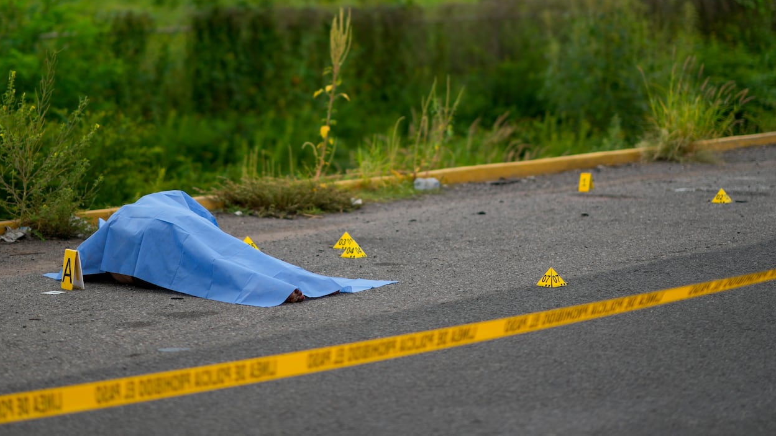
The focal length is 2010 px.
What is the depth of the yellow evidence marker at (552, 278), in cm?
1284.4
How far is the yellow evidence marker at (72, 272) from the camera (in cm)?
1285.9
